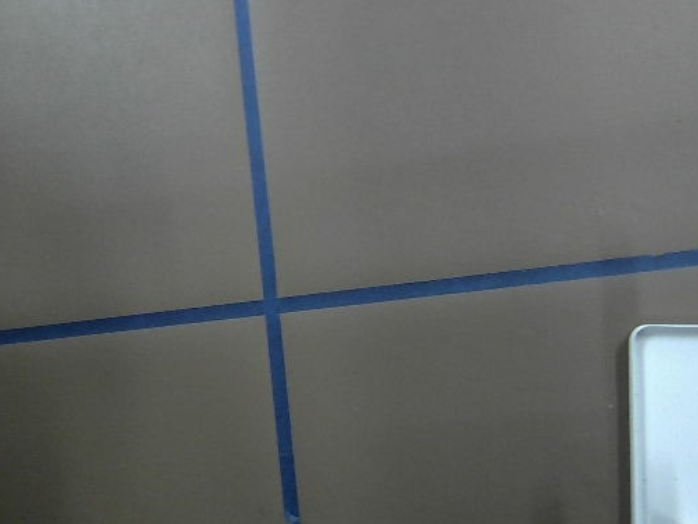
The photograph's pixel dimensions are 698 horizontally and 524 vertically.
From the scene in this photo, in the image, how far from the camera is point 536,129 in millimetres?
391

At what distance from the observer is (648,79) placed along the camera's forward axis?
0.380 m

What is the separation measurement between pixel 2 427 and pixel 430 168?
0.337 m

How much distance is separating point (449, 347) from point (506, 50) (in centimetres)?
18.7

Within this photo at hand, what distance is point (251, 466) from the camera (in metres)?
0.413

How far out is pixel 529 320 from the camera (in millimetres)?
387

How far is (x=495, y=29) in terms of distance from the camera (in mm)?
397

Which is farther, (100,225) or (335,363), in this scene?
(100,225)

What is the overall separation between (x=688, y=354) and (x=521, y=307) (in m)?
0.098

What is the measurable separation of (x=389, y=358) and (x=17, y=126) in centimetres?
30.3

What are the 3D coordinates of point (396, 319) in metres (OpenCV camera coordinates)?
(0.030, 0.036, 0.401)

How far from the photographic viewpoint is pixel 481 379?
1.283ft

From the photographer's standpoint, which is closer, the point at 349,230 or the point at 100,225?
the point at 349,230

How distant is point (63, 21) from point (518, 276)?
0.354 m

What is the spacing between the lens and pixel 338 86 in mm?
413

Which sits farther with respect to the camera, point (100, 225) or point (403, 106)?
point (100, 225)

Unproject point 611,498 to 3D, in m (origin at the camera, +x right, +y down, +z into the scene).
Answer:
(0.154, 0.138, 0.375)

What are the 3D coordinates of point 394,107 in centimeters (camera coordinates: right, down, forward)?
(2.9, -9.8, 40.6)

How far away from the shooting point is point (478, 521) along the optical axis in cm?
38.8

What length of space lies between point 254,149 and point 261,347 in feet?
0.422

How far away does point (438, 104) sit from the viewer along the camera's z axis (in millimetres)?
402
